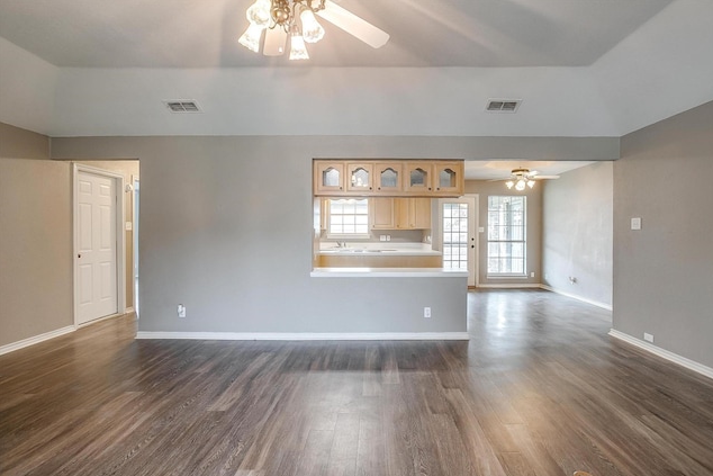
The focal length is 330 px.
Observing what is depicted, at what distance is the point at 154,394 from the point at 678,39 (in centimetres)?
507

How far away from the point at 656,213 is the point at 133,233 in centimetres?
712

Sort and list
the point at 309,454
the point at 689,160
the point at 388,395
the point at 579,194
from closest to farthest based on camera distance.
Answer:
the point at 309,454 < the point at 388,395 < the point at 689,160 < the point at 579,194

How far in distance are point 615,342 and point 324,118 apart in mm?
4297

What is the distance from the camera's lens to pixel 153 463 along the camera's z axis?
6.13 feet

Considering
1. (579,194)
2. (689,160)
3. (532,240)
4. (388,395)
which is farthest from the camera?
(532,240)

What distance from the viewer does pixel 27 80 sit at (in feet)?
10.7

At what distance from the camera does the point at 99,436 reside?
2.11 m

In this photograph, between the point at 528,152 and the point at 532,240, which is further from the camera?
the point at 532,240

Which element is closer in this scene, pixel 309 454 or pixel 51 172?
pixel 309 454

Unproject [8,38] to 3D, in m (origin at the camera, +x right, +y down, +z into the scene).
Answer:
(-2.99, -1.71, 2.84)

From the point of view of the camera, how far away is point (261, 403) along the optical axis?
2.51 metres

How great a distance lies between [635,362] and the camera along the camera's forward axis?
328 cm

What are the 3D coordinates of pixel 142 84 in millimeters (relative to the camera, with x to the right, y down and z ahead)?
(-2239, -1597, 3446)

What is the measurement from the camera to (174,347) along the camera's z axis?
3.72m

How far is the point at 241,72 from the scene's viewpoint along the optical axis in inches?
132

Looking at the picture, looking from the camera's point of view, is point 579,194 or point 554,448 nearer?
point 554,448

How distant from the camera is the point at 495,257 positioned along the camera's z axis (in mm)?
7726

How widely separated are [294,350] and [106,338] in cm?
240

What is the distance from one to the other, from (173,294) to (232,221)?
1138 millimetres

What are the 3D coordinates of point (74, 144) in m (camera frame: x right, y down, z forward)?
(-3.43, -1.13, 4.01)

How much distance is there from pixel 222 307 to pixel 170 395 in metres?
1.42

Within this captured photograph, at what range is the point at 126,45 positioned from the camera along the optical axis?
295cm
